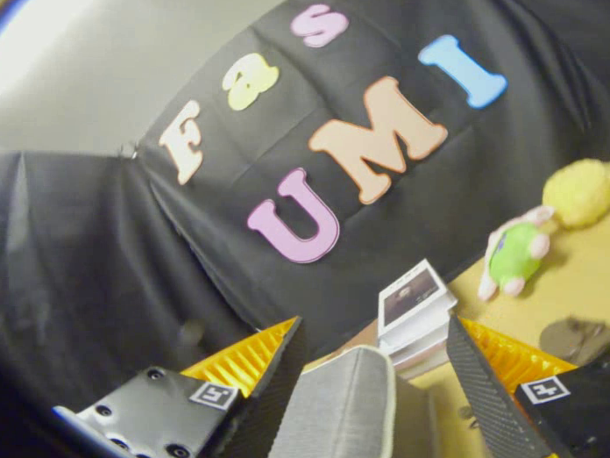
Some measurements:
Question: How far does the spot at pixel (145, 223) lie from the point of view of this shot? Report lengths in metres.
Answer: 1.177 m

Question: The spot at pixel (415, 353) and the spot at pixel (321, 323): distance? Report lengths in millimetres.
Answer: 633 mm

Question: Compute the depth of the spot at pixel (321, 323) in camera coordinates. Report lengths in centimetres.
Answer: 105.9 cm

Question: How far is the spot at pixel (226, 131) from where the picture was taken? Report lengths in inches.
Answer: 42.3 in

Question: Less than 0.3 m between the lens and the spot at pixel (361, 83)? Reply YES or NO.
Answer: NO

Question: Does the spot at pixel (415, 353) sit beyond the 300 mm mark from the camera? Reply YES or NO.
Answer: YES

